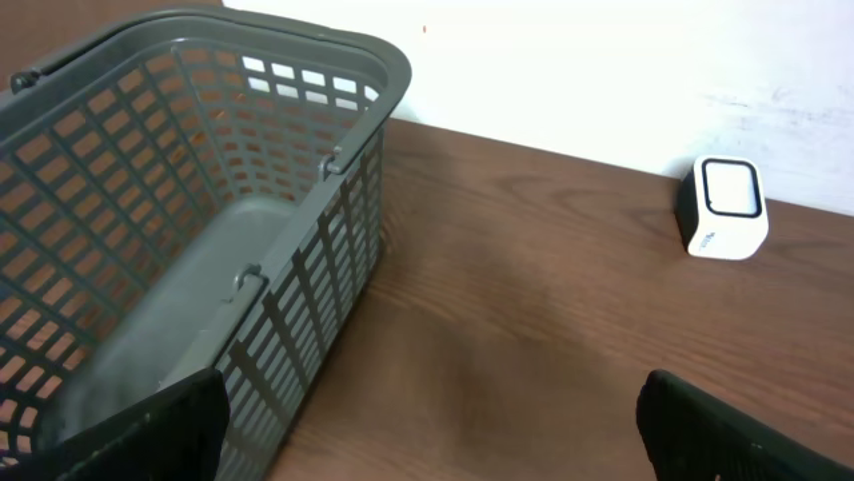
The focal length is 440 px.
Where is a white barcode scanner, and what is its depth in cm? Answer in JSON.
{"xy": [722, 214], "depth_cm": 55.5}
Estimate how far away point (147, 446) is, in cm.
7.2
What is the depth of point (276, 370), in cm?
32.8
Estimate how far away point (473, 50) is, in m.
0.639
